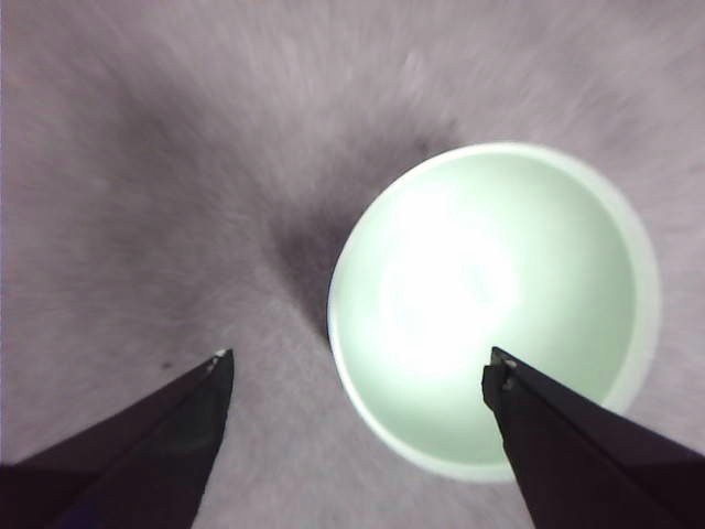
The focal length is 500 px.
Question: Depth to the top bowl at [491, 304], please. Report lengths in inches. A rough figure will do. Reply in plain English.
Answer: About 11 inches.

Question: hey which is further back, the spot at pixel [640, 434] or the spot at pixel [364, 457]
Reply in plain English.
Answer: The spot at pixel [364, 457], I'd say.

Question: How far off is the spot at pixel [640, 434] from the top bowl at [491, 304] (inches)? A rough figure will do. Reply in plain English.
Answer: 8 inches

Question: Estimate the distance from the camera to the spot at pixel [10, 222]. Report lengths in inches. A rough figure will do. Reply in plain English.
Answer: It's 11 inches away.

